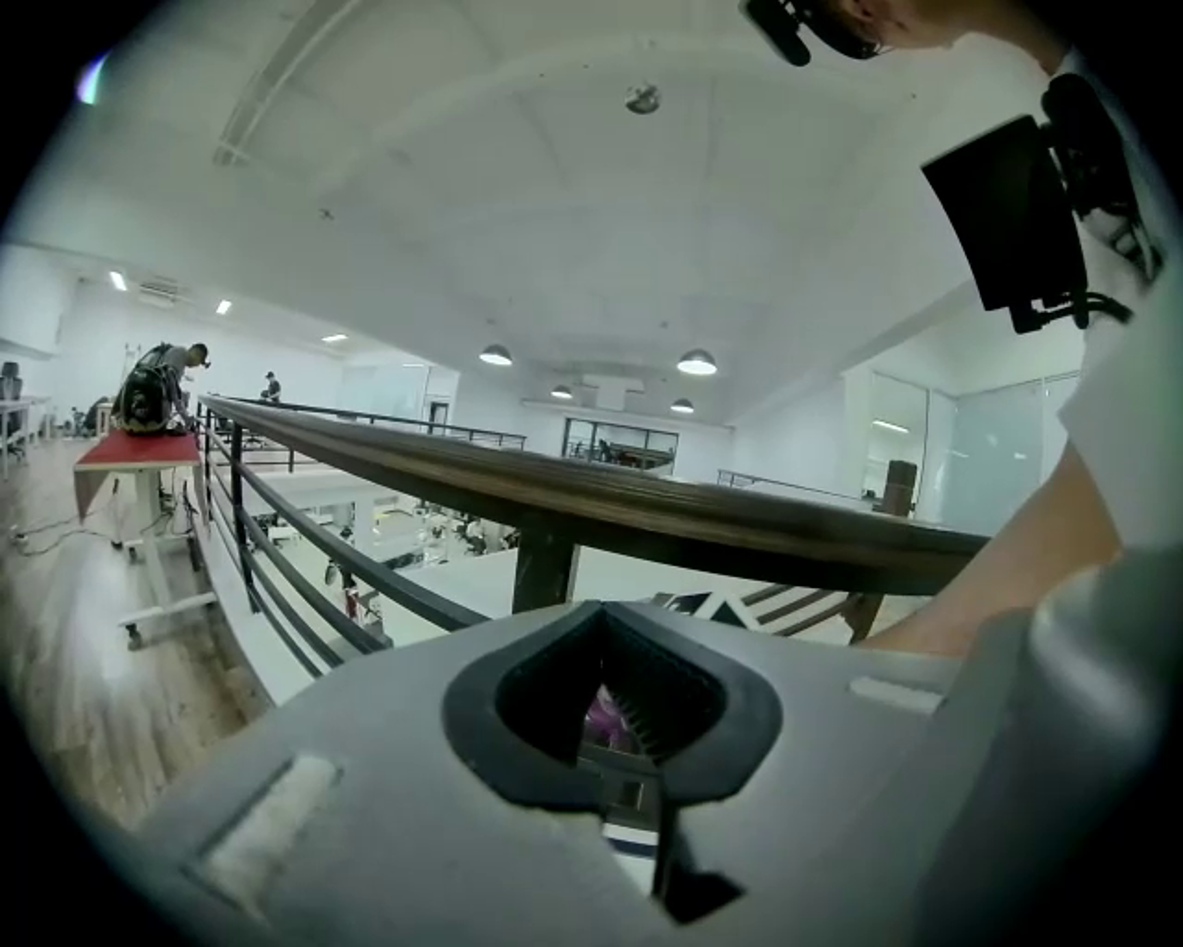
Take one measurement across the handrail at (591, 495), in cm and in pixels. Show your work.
Physical size ≈ 7.7 cm
Edge pixels: (582, 545), (597, 465)
Apparent size = √((597 - 582)² + (545 - 465)²) = 81 px
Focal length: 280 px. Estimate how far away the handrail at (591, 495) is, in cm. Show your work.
Depth = focal length · physical size / apparent size = 280 · 7.7 / 81 = 26.6 cm
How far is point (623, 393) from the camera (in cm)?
623.1
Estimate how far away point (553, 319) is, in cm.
499.8
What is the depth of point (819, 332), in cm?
221.1
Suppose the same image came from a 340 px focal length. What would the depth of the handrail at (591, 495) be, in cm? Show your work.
Depth = focal length · physical size / apparent size = 340 · 7.7 / 81 = 32.3 cm
